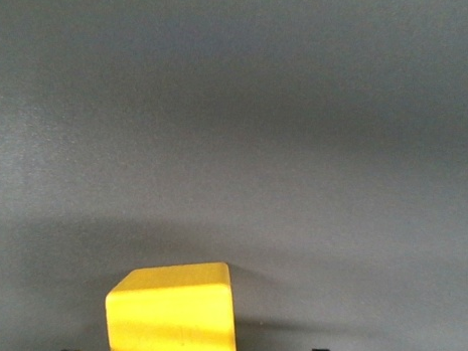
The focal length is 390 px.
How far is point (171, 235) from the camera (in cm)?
20.0
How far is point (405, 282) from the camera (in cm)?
20.3
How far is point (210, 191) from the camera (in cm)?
19.8
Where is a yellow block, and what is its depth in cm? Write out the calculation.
Pixel: (169, 314)
Opposite edges: (110, 342), (233, 332)
Size in pixels = √((233 - 110)² + (342 - 332)²) = 123 px
Physical size ≈ 4.8 cm
Distance from the camera = focal length × physical size / size in pixels = 390 × 4.8 / 123 = 15.2 cm
